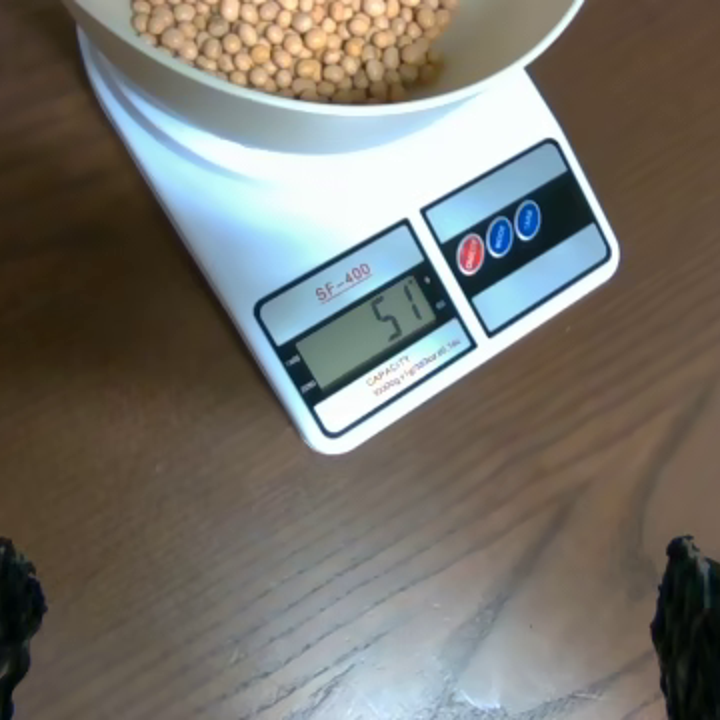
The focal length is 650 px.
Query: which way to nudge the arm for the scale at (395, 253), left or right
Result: Right!
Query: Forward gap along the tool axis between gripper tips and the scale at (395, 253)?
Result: It's 161 millimeters.
